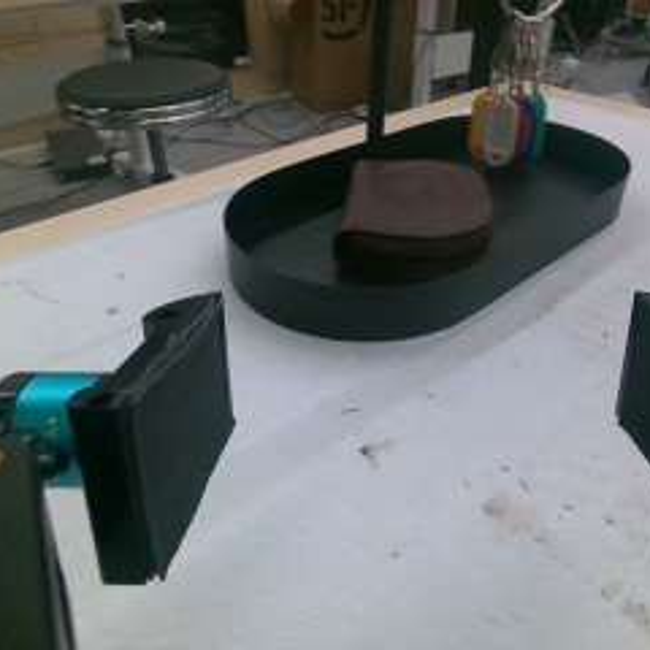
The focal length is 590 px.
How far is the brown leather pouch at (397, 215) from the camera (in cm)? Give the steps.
True size ≈ 8.1 cm
Edge pixels: (344, 208), (489, 228)
Apparent size = √((489 - 344)² + (228 - 208)²) = 146 px
Distance from the camera = focal length × true size / apparent size = 590 × 8.1 / 146 = 32.7 cm
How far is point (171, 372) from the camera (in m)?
0.081
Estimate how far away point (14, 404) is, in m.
0.078
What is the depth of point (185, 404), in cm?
8.5
